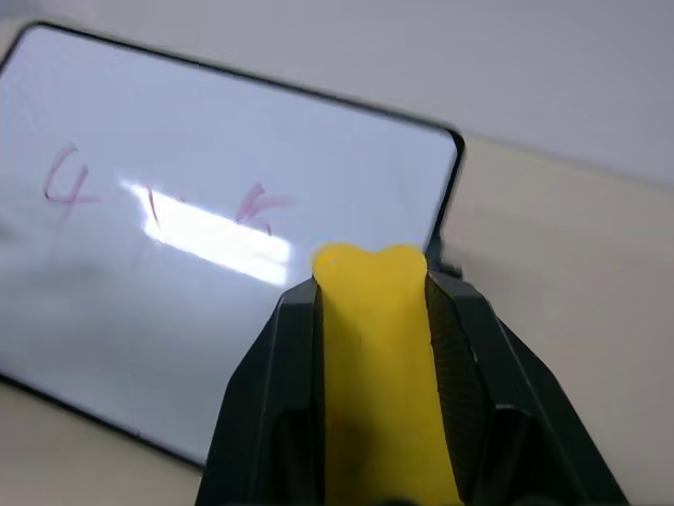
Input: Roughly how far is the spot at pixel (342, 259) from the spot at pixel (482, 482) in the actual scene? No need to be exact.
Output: 2 inches
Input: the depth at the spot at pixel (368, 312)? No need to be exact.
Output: 4 inches
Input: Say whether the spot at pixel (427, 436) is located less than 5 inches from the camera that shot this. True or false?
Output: true
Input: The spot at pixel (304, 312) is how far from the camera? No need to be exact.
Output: 3 inches
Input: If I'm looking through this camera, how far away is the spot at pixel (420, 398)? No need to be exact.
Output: 3 inches
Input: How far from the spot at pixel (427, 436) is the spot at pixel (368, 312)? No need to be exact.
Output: 1 inch
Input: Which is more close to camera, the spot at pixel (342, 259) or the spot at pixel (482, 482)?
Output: the spot at pixel (482, 482)
